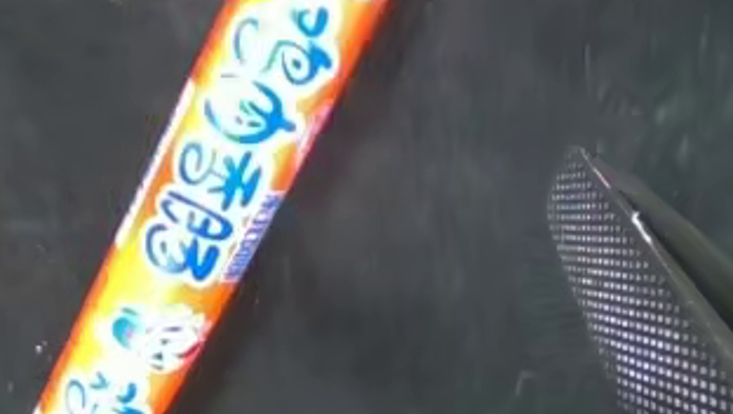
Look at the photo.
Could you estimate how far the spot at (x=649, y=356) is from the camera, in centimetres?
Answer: 10.6 centimetres
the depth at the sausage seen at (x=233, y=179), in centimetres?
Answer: 15.1 centimetres
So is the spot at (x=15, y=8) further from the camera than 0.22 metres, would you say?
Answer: no
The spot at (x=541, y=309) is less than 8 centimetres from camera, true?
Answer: no
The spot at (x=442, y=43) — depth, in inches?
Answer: 6.6 inches
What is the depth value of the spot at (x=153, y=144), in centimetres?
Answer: 17.1 centimetres
